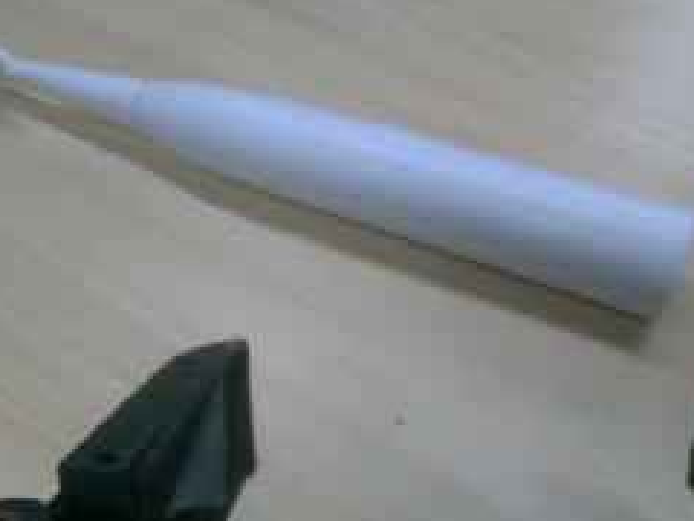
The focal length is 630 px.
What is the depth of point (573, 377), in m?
0.14
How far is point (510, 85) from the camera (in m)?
0.20
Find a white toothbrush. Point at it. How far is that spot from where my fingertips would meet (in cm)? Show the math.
Where the fingertips would meet: at (468, 369), depth ~ 11.2 cm
White toothbrush: at (553, 227), depth ~ 14.3 cm
Ahead = object depth - fingertip depth = 14.3 - 11.2 = 3.1 cm
Right of the fingertips ~ 2.2 cm
Down from the fingertips ~ -3.0 cm
Straight-line distance = sqrt(ahead**2 + right**2 + down**2) = sqrt(3.1**2 + 2.2**2 + (-3.0)**2) = 4.8 cm
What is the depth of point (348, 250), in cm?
16.9
